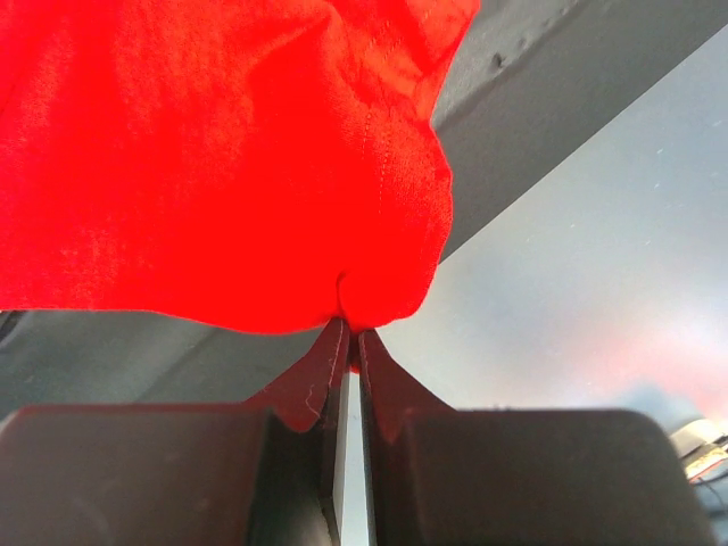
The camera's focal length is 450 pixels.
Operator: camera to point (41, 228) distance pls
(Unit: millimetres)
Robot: 156 mm
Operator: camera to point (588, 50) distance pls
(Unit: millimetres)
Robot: 178 mm
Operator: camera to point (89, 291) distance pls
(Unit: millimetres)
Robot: 172 mm
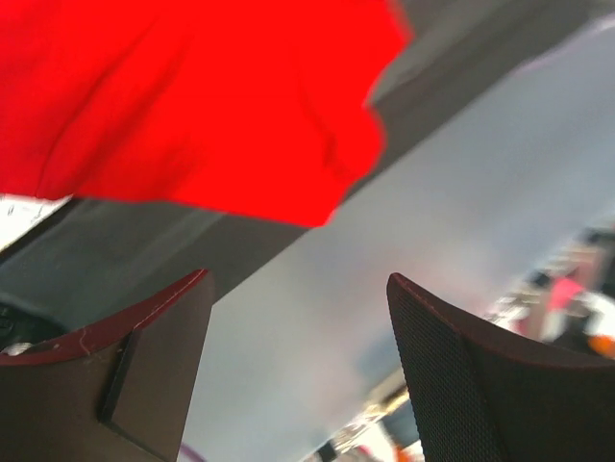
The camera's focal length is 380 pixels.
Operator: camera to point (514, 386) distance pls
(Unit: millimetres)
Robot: 60 mm
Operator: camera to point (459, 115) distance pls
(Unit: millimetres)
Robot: 290 mm
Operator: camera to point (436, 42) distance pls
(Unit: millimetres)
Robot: 241 mm
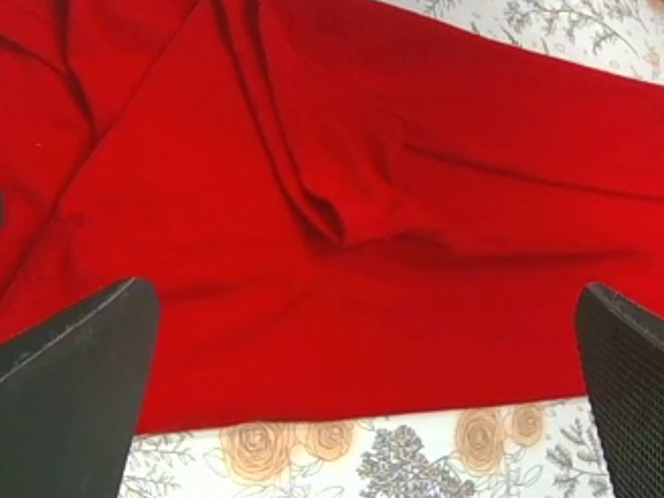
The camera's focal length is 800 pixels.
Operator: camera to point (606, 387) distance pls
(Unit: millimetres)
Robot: 129 mm
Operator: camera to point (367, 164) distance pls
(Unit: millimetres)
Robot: 424 mm
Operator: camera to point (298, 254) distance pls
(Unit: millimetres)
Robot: 396 mm
